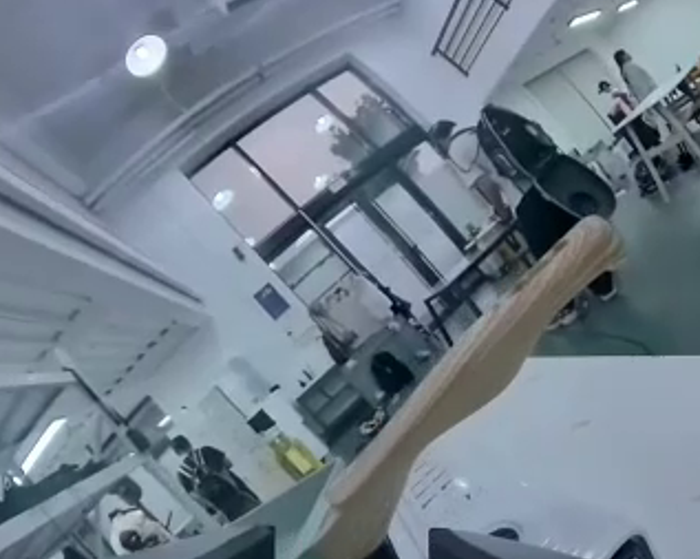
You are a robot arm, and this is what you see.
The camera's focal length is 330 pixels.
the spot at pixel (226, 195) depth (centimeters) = 494
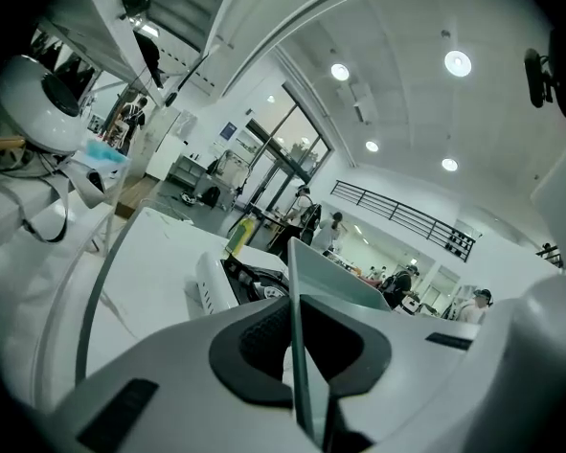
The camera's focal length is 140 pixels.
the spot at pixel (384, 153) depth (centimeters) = 472
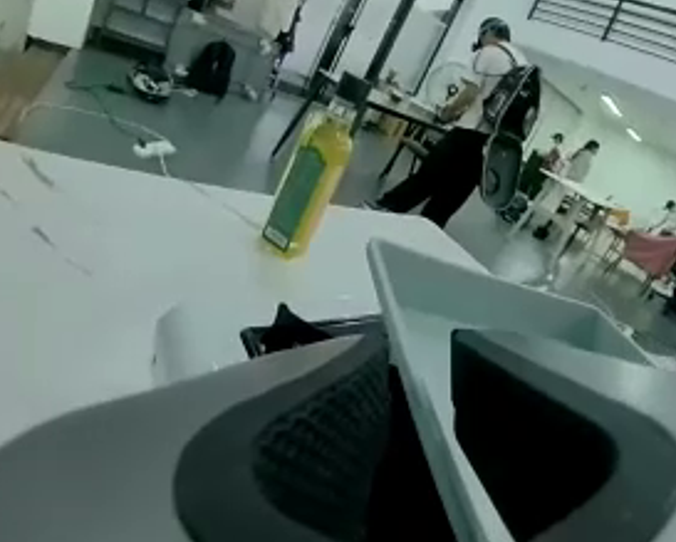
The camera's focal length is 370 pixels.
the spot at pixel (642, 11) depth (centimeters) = 341
